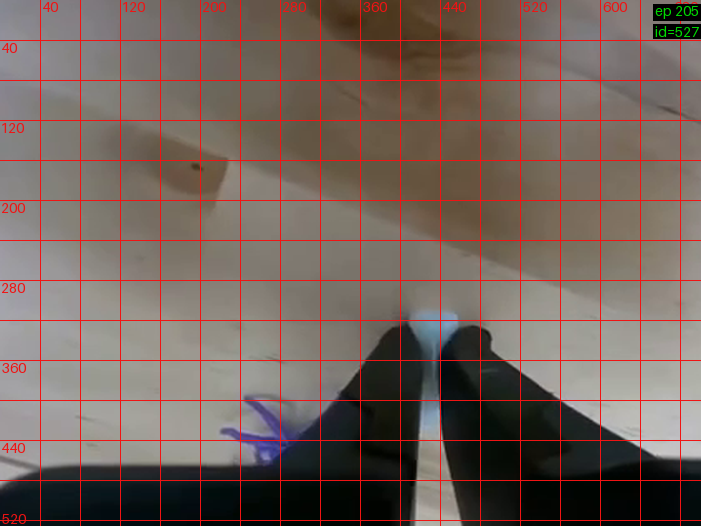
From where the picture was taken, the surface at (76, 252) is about 10 centimeters away.
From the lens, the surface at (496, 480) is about 7 centimeters away.
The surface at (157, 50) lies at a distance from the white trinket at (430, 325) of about 7 centimeters.
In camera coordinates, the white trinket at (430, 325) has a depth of 10 centimeters.
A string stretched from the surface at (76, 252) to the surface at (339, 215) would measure 5 centimeters.
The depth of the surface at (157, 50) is 9 centimeters.
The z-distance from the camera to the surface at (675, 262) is 10 centimeters.
